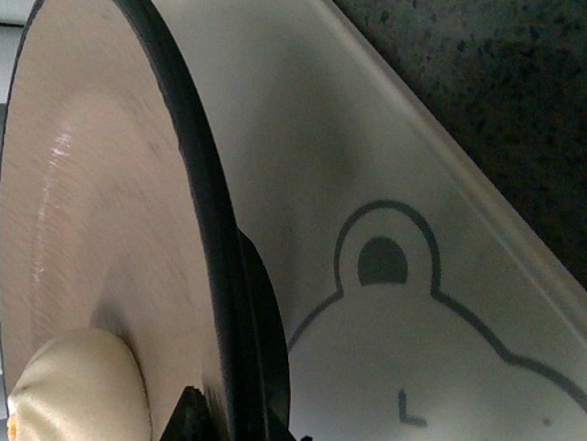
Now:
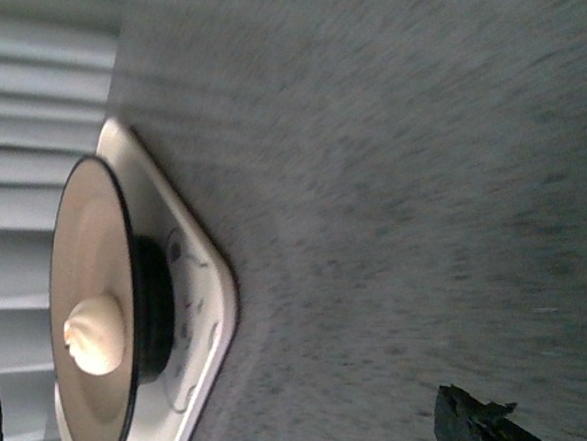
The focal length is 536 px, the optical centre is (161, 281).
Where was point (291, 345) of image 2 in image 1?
out of view
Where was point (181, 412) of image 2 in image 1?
out of view
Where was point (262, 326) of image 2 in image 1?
out of view
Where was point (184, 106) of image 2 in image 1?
out of view
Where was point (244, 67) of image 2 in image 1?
out of view
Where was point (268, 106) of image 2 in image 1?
out of view
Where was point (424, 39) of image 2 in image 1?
out of view
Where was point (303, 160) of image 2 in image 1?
out of view
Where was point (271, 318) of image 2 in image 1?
out of view
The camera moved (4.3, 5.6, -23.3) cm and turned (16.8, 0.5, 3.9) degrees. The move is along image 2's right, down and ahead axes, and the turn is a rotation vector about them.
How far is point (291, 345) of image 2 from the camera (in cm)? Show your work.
Match in image 1: out of view, so can't triangulate
Estimated depth: about 25.1 cm
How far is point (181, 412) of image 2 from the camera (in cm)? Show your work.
Match in image 1: out of view, so can't triangulate
Estimated depth: about 34.8 cm
